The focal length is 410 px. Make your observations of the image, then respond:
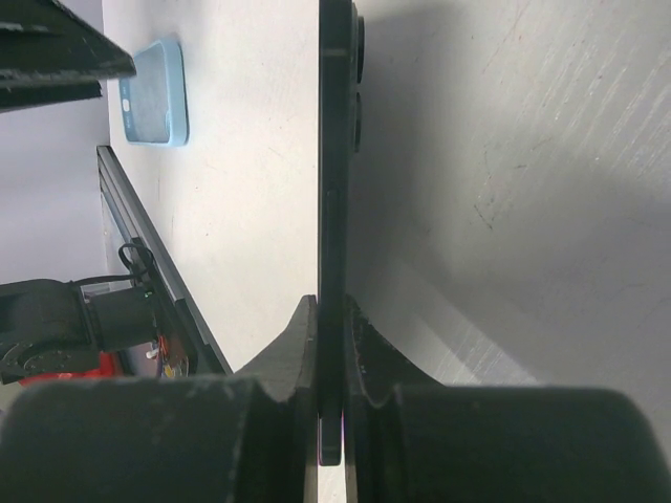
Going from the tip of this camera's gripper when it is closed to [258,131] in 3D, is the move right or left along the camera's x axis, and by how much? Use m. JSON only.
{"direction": "left", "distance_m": 0.041}

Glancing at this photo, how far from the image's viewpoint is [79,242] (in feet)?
2.279

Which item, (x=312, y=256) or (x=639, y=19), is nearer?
(x=639, y=19)

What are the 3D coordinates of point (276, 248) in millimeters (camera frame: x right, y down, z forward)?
(-34, -5, 228)

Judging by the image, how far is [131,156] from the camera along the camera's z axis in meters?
0.464

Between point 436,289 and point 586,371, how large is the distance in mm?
51

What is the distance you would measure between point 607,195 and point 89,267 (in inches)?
32.32

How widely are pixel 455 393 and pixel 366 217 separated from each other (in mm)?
135

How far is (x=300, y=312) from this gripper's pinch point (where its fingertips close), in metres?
0.026

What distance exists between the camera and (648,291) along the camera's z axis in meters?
0.094

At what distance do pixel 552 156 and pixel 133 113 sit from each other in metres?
0.400

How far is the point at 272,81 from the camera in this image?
0.202m

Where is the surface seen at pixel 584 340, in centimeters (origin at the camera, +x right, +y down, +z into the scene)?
(6.5, 2.2, 10.7)

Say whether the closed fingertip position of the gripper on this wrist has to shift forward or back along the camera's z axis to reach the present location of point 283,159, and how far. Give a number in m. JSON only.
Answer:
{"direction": "forward", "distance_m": 0.057}

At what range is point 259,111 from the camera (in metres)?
0.217

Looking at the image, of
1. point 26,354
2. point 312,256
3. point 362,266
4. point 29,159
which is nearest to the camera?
point 362,266

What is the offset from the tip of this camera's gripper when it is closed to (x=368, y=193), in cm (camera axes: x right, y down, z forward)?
(1.4, -4.3, 1.2)

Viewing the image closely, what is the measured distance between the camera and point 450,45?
0.401 ft

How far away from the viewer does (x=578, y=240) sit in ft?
0.341

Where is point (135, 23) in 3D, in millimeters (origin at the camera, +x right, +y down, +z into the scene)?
(-180, -210, 364)

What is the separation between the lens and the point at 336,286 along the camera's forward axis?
0.109 m

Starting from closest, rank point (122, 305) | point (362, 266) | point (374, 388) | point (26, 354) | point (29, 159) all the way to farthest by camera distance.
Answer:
point (374, 388)
point (362, 266)
point (26, 354)
point (122, 305)
point (29, 159)

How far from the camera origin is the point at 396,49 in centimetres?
13.8

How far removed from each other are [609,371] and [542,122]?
0.066 meters

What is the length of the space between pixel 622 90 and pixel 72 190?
0.728m

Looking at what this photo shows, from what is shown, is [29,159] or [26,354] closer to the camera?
[26,354]
